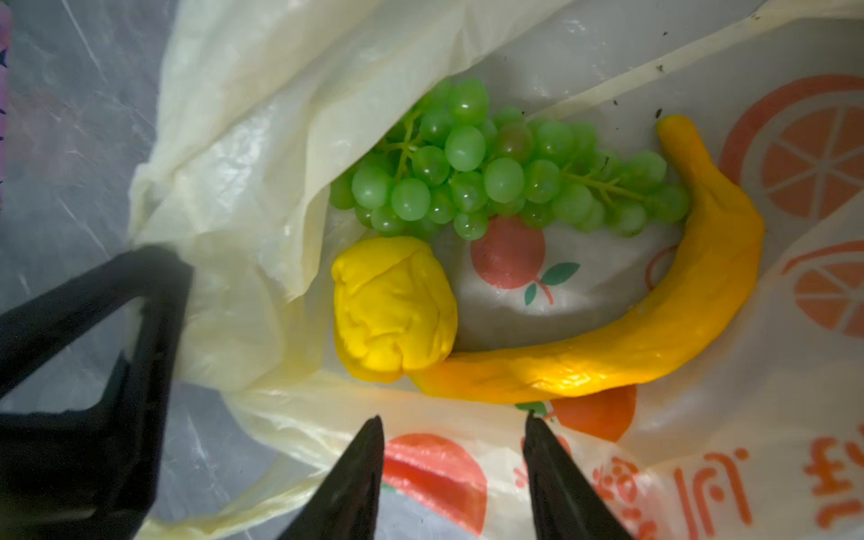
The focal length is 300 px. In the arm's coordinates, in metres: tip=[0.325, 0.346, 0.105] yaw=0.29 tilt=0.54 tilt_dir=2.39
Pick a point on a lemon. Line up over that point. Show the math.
Lemon: pixel (393, 308)
Going straight down, the gripper lands at: (480, 368)
Offset right in the image ≈ -0.033 m
Offset up in the image ≈ 0.031 m
Image right, in the arm's axes = (cos(yaw), sin(yaw)) = (cos(0.29), sin(0.29)) = (0.958, 0.286)
Image up, in the arm's axes = (-sin(yaw), cos(yaw)) = (-0.286, 0.958)
Move = offset right * image right + offset up * image up = -0.033 * (0.958, 0.286) + 0.031 * (-0.286, 0.958) = (-0.040, 0.020) m
New position = tip + move = (0.325, 0.346) + (-0.040, 0.020) = (0.285, 0.366) m
Length of the move = sqrt((-0.040)^2 + 0.020^2) = 0.045 m
Lined up before the move (within 0.02 m)? 0.045 >= 0.02, so no
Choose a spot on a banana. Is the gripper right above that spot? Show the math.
Banana: pixel (655, 327)
Going straight down, the gripper lands at: (480, 368)
Offset right in the image ≈ 0.078 m
Offset up in the image ≈ 0.023 m
Image right, in the arm's axes = (cos(yaw), sin(yaw)) = (cos(0.29), sin(0.29)) = (0.958, 0.286)
Image up, in the arm's axes = (-sin(yaw), cos(yaw)) = (-0.286, 0.958)
Move = offset right * image right + offset up * image up = 0.078 * (0.958, 0.286) + 0.023 * (-0.286, 0.958) = (0.068, 0.044) m
New position = tip + move = (0.325, 0.346) + (0.068, 0.044) = (0.393, 0.390) m
Length of the move = sqrt(0.068^2 + 0.044^2) = 0.081 m
Lined up (within 0.02 m)? 0.081 >= 0.02, so no
